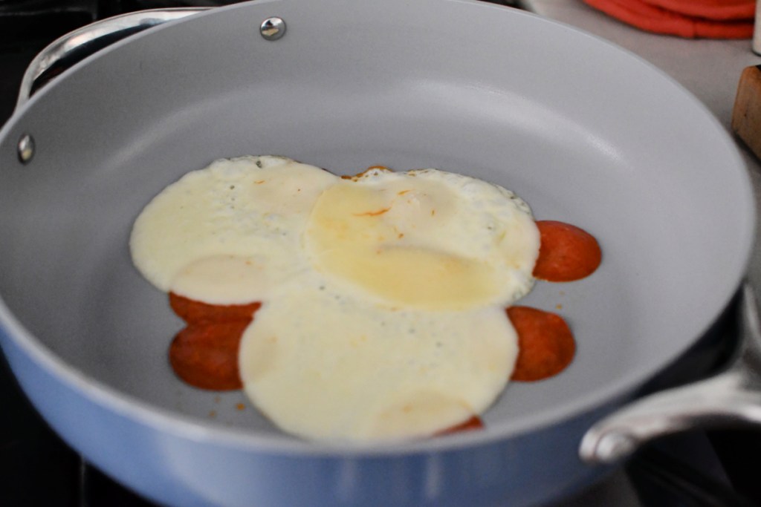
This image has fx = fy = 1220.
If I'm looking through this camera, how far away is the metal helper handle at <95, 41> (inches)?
Estimated at 21.0 inches.

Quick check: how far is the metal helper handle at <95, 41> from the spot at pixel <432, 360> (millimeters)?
Approximately 220 millimeters.

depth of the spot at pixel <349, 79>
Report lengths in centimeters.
Approximately 56.7 centimeters.

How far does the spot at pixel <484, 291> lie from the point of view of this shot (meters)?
0.458 meters.

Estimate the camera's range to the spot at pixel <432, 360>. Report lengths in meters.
The depth is 0.428 meters.

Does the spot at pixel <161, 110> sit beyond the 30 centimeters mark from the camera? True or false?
True.

